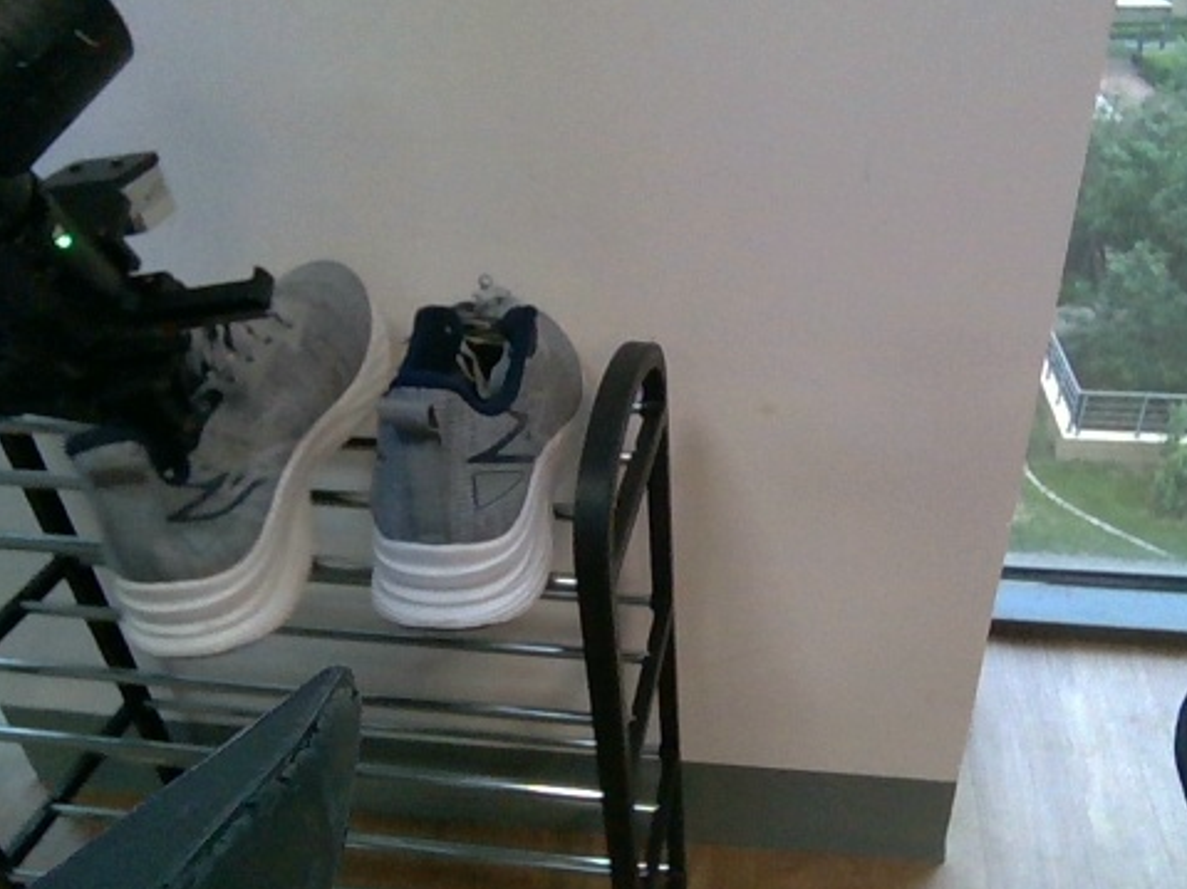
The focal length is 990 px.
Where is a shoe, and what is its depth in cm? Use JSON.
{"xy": [206, 543], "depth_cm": 41.9}
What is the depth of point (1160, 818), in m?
0.972
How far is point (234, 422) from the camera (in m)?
0.416
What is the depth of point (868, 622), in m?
0.727
